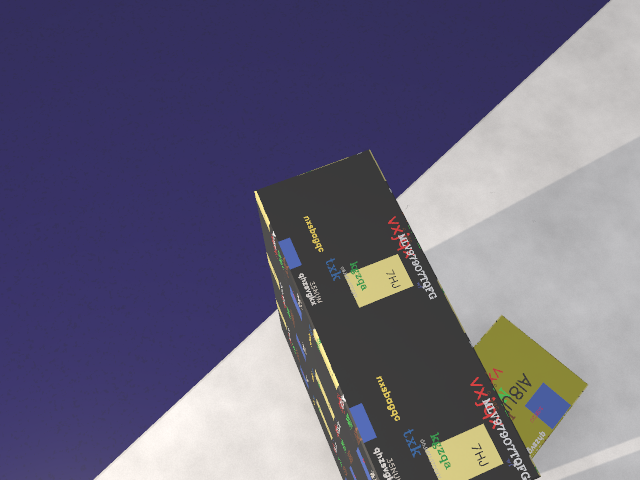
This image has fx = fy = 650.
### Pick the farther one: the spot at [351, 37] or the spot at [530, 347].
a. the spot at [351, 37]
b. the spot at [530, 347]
a. the spot at [351, 37]

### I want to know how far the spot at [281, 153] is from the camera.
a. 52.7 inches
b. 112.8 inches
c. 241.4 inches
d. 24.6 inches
a. 52.7 inches

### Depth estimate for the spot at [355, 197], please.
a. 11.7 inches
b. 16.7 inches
a. 11.7 inches

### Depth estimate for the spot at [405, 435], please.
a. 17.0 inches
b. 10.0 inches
b. 10.0 inches

